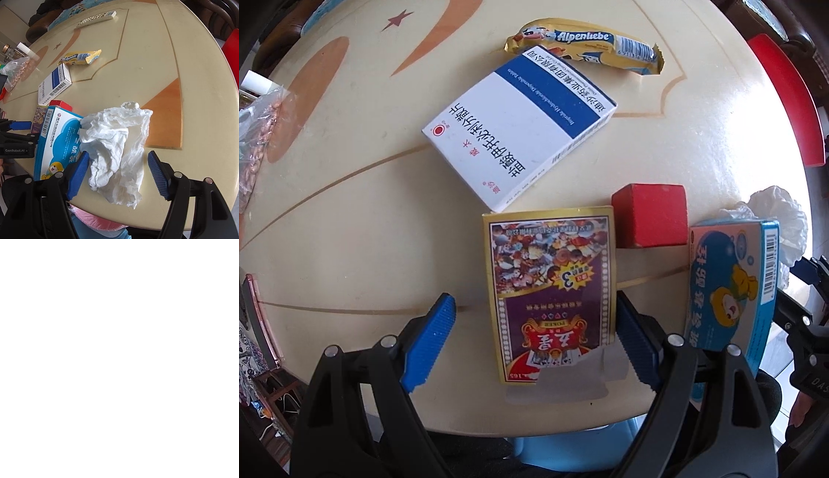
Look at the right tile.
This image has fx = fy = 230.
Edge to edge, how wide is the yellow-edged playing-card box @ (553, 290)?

5.8 cm

